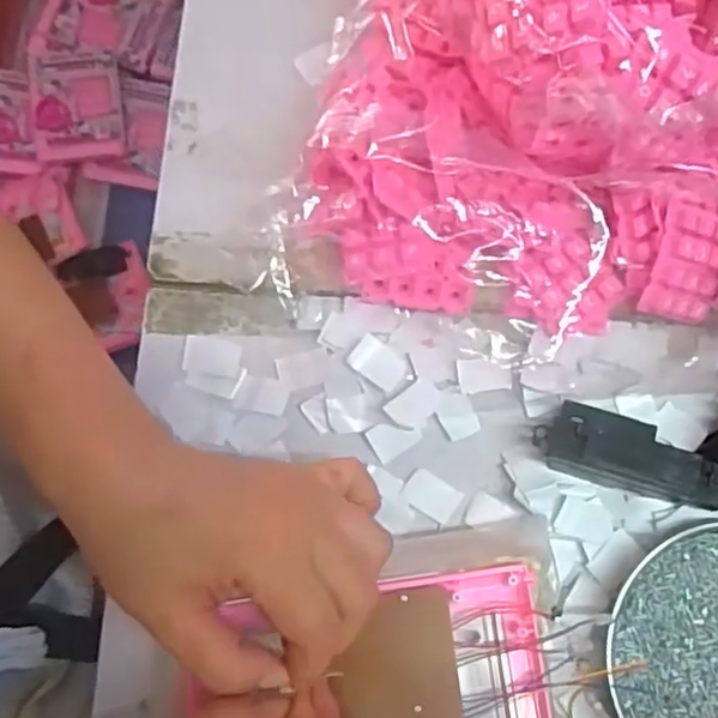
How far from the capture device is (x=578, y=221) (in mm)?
407

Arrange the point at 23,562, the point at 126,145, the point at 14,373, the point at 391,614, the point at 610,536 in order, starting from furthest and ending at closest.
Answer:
the point at 126,145, the point at 23,562, the point at 610,536, the point at 391,614, the point at 14,373

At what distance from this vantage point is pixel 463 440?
1.320 feet

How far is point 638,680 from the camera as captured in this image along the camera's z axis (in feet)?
1.143

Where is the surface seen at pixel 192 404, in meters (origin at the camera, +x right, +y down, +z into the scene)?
(-0.089, 0.026, 0.415)

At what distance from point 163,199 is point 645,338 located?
11.32 inches

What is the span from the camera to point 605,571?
14.80 inches

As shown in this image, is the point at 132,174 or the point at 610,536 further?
the point at 132,174

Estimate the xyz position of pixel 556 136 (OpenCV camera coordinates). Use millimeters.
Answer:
(94, -104, 349)

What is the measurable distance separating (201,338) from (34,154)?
0.930 meters

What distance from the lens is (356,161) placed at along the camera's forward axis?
38.3 centimetres

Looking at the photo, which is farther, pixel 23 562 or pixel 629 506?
pixel 23 562

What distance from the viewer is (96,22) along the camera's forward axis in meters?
1.246

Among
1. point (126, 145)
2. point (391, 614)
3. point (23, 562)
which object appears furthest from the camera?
point (126, 145)

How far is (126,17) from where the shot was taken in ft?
4.099

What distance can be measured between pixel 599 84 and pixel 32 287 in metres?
0.258

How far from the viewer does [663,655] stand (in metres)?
0.351

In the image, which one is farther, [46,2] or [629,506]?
[46,2]

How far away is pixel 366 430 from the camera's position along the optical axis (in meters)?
0.406

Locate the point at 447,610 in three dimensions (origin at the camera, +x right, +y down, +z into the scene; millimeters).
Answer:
(43, 122, 343)

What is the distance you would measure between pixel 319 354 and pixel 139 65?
0.973 meters

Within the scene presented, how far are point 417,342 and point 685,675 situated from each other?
0.228 m

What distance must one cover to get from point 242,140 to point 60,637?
0.304 meters
